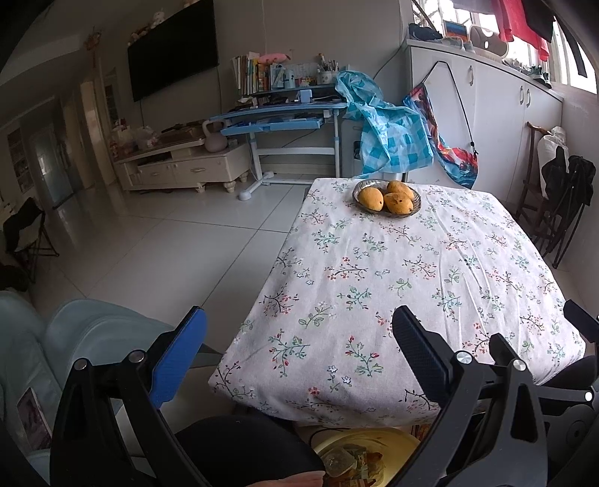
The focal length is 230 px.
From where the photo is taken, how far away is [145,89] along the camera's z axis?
5.008 ft

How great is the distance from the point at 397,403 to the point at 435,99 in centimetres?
139.1

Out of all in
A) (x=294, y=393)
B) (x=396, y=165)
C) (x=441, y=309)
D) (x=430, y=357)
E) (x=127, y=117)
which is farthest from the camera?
(x=127, y=117)

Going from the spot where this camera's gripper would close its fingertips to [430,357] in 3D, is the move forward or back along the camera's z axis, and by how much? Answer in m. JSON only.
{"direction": "back", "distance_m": 0.062}

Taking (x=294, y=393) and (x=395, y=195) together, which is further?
(x=395, y=195)

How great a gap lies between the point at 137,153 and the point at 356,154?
6.595ft

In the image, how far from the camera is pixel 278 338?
239mm

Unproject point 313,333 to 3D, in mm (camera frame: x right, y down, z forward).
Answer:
(17, 100, 242)

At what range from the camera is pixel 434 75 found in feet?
2.770

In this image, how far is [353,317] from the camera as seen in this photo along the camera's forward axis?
0.840 feet

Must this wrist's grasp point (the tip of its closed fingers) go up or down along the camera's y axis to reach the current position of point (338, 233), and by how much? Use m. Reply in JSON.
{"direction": "up", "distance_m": 0.051}

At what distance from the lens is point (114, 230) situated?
4.767 feet

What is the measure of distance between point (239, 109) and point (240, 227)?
0.729 m

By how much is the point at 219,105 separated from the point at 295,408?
6.534 feet

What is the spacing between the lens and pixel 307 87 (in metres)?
1.228

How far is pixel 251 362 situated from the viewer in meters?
0.220

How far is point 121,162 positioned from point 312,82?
2034 mm

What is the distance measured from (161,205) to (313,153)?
127.8cm

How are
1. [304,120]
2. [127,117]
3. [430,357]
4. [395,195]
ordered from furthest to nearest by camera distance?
[127,117] > [304,120] > [395,195] > [430,357]

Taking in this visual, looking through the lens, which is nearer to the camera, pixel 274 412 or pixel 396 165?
pixel 274 412

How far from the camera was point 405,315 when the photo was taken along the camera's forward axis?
0.310 ft

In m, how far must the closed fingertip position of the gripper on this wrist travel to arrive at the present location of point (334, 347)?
0.128

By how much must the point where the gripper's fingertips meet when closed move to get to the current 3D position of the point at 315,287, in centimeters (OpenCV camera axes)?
(2.2, 2.2, 16.8)

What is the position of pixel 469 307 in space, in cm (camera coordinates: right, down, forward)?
(22.9, 8.6, 23.6)

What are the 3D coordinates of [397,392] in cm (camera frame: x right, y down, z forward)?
(9.7, 14.5, 17.5)

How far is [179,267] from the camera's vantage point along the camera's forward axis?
104.1 centimetres

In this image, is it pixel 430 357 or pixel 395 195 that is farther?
pixel 395 195
